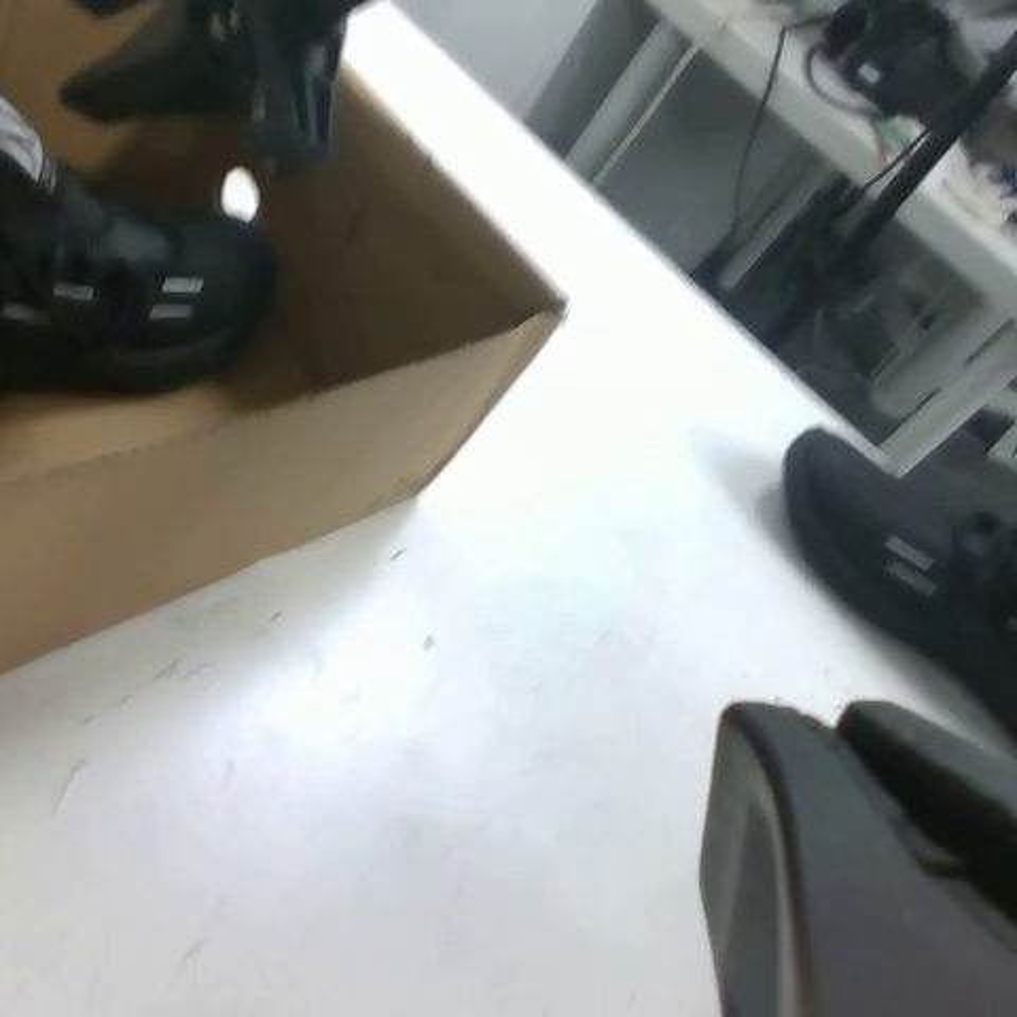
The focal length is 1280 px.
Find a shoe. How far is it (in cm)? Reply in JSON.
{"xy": [924, 571], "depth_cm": 66.7}
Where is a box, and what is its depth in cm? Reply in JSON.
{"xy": [54, 518], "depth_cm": 37.1}
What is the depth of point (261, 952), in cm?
42.6
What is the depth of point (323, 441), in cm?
45.5
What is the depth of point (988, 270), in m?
1.263
